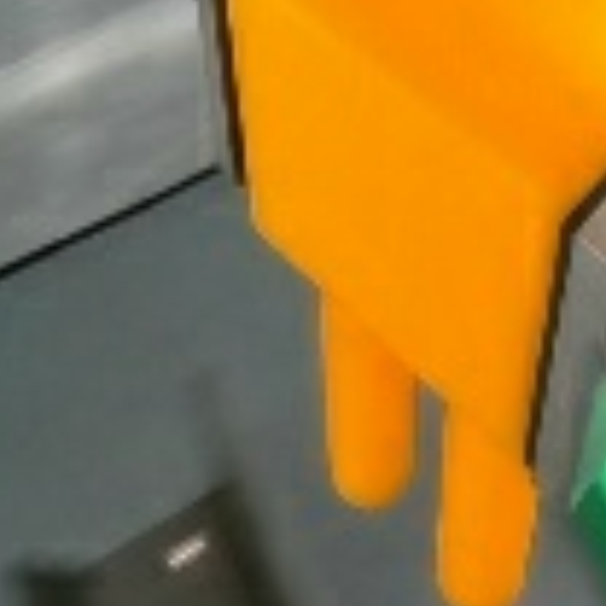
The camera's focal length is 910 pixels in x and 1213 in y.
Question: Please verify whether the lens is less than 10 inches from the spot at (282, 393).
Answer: Nope

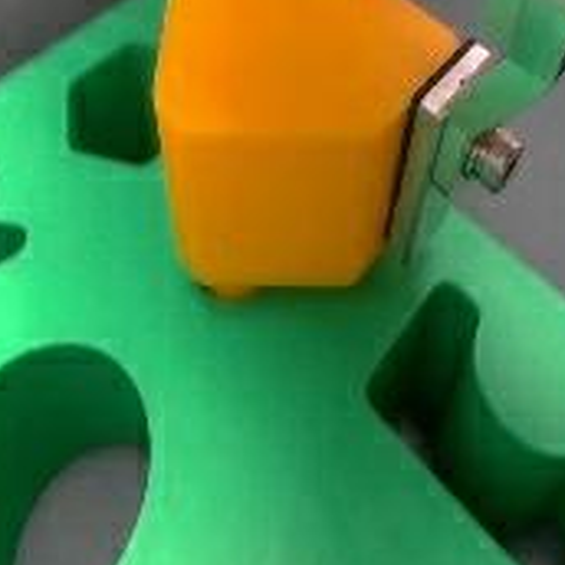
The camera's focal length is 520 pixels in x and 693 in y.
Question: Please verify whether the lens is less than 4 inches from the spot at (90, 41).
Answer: Nope

